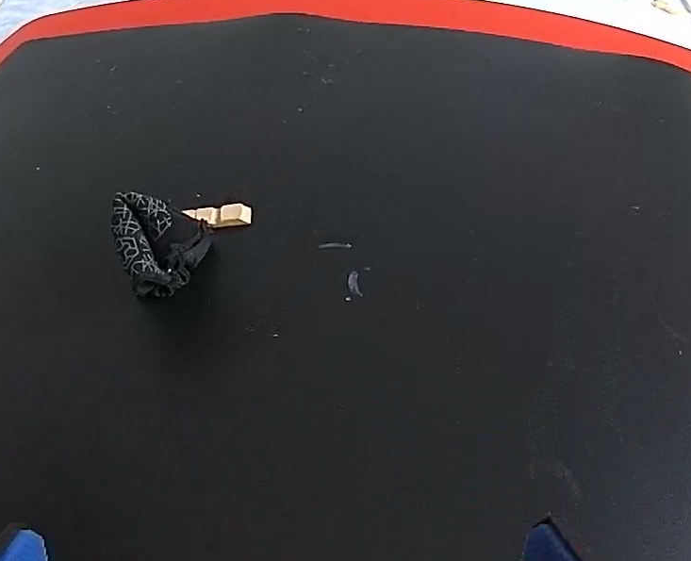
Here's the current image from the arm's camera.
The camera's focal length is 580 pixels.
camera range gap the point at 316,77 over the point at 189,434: 17.1 centimetres.
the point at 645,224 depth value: 28.5 centimetres.
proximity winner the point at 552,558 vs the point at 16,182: The point at 552,558.
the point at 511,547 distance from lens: 18.1 centimetres.
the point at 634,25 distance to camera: 61.5 centimetres.
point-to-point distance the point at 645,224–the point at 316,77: 23.1 centimetres.
